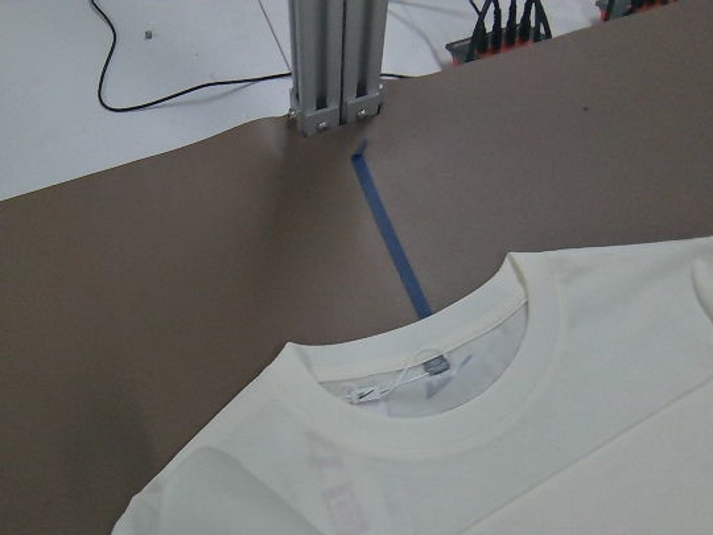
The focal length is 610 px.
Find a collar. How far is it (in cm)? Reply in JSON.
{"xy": [427, 436], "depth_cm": 37.9}
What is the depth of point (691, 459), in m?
0.362
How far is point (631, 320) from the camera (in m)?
0.404
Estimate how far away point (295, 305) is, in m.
0.426
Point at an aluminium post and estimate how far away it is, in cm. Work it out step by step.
Pixel: (325, 66)
Opposite edges: (292, 68), (382, 68)
Span in pixels = 382 - 292 = 90 px
Actual span ≈ 6.8 cm
Distance = focal length · actual span / span in pixels = 610 · 6.8 / 90 = 46.1 cm
